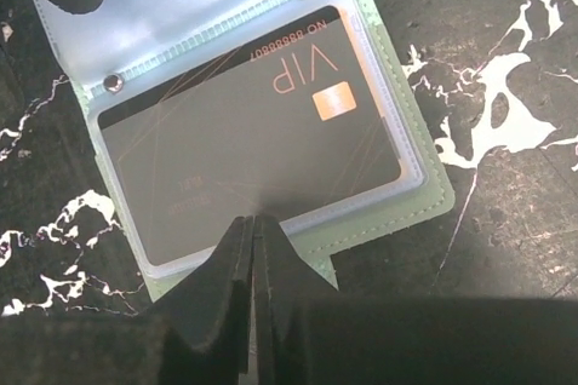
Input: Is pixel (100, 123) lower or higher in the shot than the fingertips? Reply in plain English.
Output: Pixel (100, 123) is higher in the shot.
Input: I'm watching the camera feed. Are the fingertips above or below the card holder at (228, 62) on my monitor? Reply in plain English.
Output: In the picture, the fingertips are below the card holder at (228, 62).
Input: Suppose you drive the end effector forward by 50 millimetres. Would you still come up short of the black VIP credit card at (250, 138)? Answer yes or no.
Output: No.
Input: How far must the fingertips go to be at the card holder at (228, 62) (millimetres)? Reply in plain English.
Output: The distance separating the card holder at (228, 62) from the fingertips is 51 millimetres.
